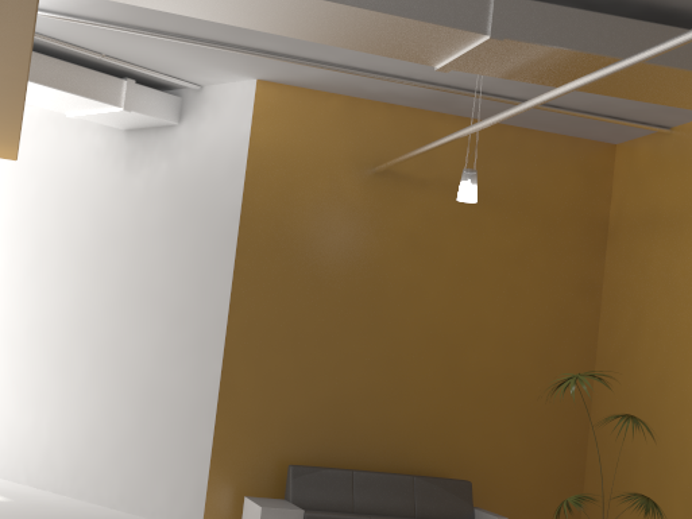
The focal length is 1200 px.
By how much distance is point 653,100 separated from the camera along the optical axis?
365 inches

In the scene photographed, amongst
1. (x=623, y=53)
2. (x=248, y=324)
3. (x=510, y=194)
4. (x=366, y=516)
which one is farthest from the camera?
(x=510, y=194)

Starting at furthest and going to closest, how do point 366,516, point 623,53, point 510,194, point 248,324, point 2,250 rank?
point 2,250, point 510,194, point 248,324, point 366,516, point 623,53

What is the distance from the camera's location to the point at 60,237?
1400 cm

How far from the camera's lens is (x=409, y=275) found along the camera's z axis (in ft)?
40.4

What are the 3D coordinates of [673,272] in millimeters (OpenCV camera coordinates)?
(3183, 131, 11593)

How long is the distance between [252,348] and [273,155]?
1.93 metres

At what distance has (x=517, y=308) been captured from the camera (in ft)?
41.4

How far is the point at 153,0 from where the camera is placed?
8095mm

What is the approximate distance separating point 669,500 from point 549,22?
5.19 m

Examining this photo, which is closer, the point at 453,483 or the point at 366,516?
the point at 366,516

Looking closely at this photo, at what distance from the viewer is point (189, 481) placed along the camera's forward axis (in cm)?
1178

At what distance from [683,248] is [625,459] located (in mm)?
2211

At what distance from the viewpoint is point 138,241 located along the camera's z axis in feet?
42.4

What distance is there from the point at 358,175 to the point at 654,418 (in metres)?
3.80

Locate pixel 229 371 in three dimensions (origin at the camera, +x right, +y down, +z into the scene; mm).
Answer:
(-1137, 1098, 11722)

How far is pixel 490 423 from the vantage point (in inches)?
490

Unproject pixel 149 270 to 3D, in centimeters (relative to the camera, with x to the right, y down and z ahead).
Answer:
(-209, 12, 1273)

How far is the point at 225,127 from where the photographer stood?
1219cm

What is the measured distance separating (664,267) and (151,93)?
5.51 meters

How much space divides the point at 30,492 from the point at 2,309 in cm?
257

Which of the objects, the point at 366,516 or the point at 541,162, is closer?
the point at 366,516

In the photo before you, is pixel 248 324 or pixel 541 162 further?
pixel 541 162
